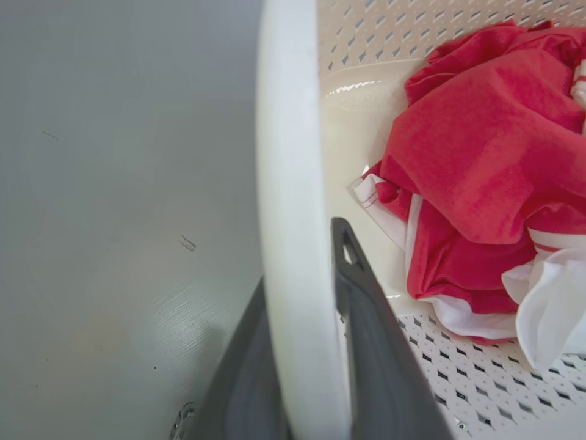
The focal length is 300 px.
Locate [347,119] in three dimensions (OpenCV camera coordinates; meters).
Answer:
(0.034, -0.065, 0.189)

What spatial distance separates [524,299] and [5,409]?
1.159 feet

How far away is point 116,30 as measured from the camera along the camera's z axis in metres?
0.212

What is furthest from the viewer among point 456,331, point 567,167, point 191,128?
point 191,128

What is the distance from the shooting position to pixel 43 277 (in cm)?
22.0

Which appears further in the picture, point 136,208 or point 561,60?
point 136,208

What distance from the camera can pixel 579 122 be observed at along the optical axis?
129 mm

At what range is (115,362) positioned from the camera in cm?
23.2

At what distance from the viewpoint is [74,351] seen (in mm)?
227

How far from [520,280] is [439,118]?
0.314ft

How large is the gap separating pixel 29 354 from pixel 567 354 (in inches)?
13.61

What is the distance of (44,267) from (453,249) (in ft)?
0.906

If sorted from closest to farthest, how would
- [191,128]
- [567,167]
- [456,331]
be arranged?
[567,167]
[456,331]
[191,128]

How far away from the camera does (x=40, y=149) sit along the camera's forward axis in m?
0.214

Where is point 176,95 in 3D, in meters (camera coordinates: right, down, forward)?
(-0.085, -0.091, 0.217)

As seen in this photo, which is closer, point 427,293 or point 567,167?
point 567,167

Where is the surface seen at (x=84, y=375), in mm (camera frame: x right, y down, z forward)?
(-157, 117, 229)

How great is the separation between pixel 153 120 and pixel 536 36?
0.770 ft

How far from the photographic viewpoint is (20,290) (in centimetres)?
22.5

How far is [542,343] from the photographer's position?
137 mm

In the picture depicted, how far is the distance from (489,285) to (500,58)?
11.9 centimetres

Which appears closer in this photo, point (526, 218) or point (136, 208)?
point (526, 218)

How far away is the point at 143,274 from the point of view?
227 mm
